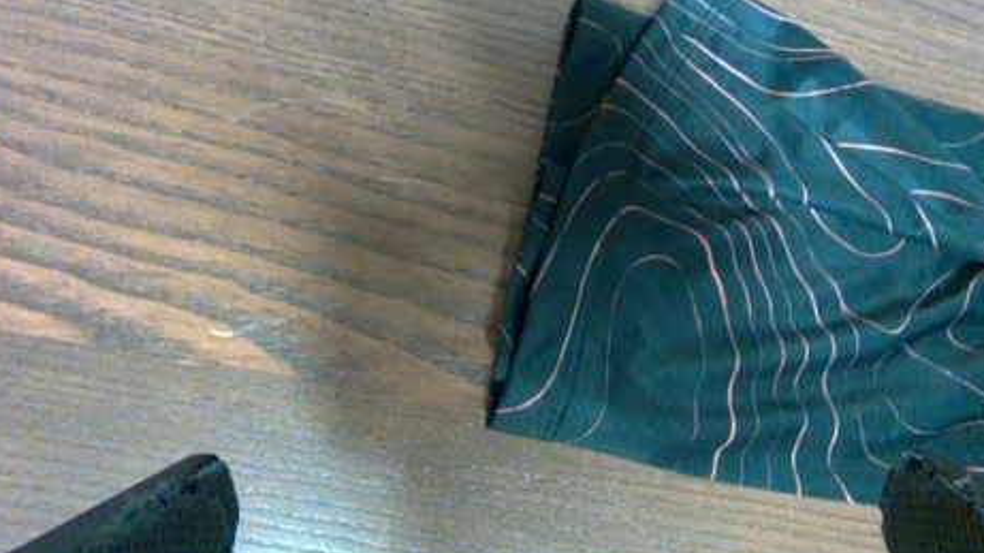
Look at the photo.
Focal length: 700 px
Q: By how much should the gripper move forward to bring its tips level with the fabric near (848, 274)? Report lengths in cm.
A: 15
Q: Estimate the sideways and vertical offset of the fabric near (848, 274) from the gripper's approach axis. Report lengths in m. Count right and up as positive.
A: [+0.10, -0.05]
